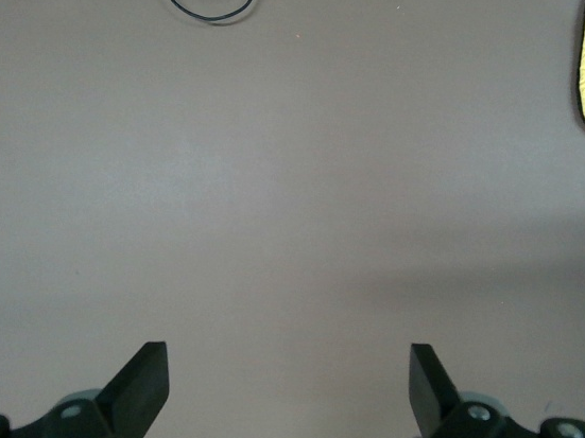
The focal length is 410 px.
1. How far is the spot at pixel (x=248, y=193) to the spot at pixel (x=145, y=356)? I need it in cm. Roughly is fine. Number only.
49
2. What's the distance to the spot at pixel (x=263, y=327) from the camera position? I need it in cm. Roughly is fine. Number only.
63
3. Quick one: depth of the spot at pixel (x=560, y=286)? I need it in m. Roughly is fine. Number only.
0.60
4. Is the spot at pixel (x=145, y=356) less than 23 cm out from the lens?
yes
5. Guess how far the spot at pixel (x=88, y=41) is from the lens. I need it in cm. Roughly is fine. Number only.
62
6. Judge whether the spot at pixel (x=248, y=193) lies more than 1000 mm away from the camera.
no
